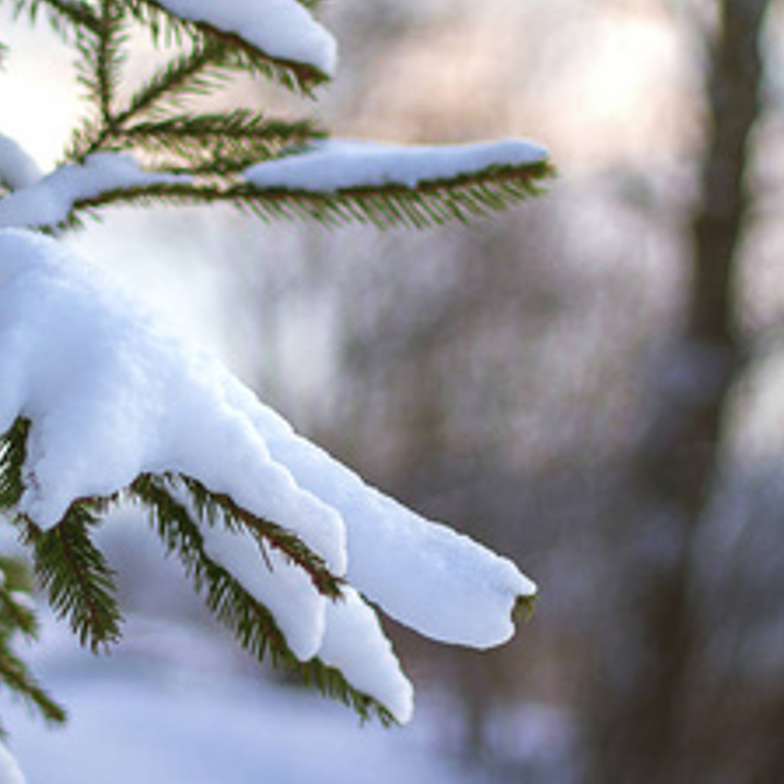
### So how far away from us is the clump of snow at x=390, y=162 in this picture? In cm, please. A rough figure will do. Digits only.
63

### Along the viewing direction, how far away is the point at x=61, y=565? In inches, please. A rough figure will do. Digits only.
18

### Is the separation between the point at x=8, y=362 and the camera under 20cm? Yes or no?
No.

